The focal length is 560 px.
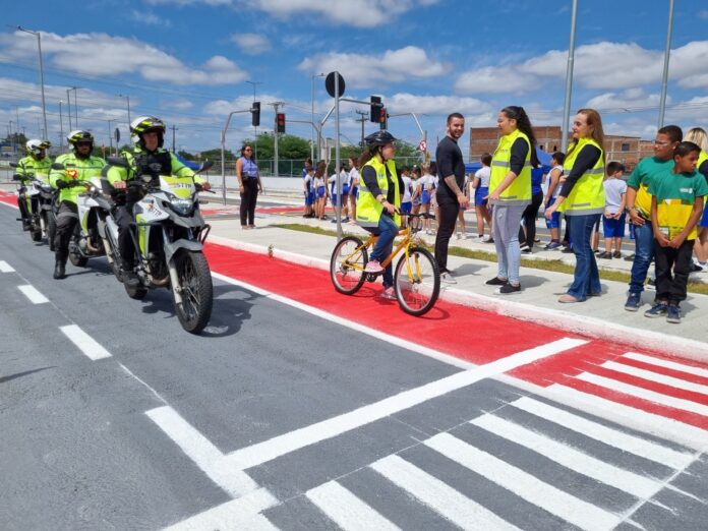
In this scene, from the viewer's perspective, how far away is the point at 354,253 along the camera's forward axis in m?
7.04

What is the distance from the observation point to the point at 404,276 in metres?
6.26

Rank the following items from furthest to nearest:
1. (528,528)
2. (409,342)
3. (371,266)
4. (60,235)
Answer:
(60,235) > (371,266) > (409,342) > (528,528)

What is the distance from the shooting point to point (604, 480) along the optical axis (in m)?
2.87

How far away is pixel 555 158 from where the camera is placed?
1044 centimetres

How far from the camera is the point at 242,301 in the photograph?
6672 mm

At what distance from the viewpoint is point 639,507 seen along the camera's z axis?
2.64m

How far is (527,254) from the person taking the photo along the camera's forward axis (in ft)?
32.2

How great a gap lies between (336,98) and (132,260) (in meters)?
4.75

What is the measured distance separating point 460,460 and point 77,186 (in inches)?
283

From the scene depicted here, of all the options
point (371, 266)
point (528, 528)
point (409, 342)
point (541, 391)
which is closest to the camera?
point (528, 528)

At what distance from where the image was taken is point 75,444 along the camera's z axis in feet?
10.5

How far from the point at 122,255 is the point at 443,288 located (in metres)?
3.71

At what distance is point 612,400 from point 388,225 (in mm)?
3344

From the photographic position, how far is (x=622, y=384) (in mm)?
4152

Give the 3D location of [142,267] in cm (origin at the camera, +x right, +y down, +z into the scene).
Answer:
(-222, 2, 594)

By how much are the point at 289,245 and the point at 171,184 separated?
5.42 metres

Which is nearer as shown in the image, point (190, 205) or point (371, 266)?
point (190, 205)

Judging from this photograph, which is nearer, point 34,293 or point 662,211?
point 662,211

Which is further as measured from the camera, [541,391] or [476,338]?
[476,338]

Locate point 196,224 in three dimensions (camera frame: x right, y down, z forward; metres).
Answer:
(-1.49, -0.39, 5.34)

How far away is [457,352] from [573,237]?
230cm

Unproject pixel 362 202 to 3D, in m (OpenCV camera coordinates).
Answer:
(0.10, -0.74, 6.65)
